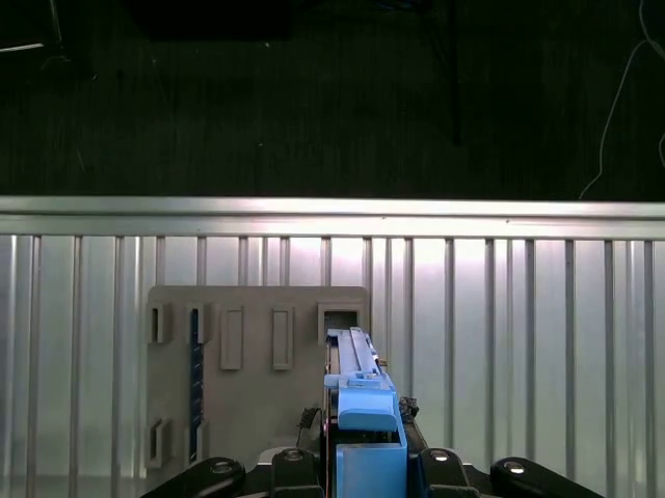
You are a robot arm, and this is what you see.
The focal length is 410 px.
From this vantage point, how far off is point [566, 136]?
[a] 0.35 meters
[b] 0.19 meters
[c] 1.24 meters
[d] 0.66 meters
c
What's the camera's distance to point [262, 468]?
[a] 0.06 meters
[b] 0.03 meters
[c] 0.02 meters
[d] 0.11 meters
d
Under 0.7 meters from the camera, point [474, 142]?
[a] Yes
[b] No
b
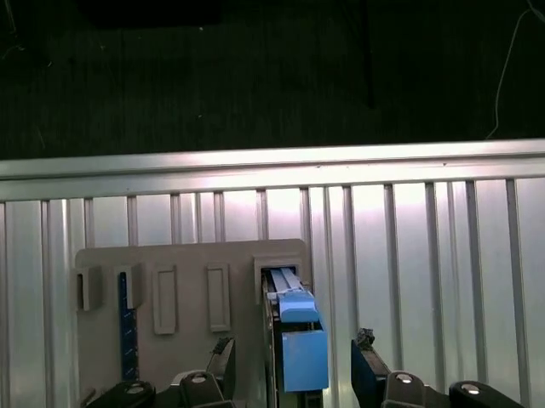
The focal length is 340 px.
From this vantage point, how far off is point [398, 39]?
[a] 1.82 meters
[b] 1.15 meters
b
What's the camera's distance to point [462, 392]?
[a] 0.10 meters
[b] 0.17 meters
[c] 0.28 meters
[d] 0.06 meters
a
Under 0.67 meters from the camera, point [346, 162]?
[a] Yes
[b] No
a
